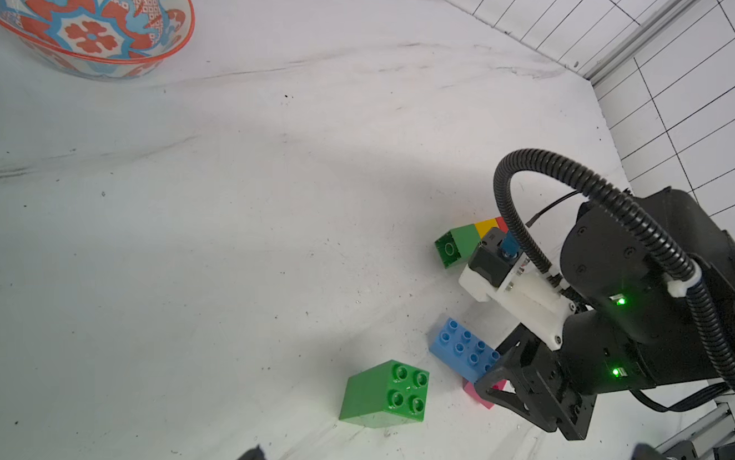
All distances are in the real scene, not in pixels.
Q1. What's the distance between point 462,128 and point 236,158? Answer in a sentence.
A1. The distance of point 462,128 from point 236,158 is about 309 mm.

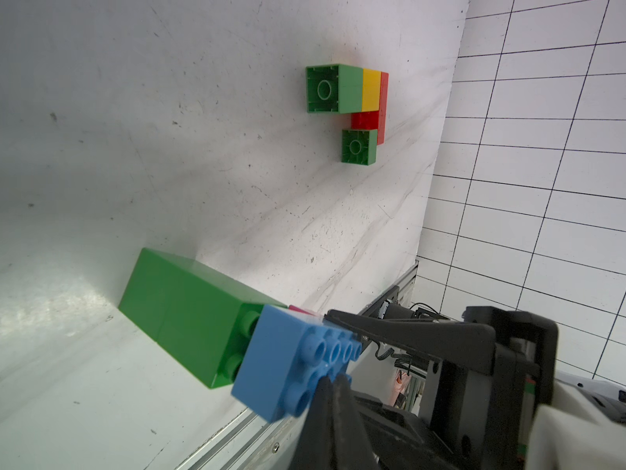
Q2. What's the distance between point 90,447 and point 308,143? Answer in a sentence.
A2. The distance of point 90,447 from point 308,143 is about 230 mm.

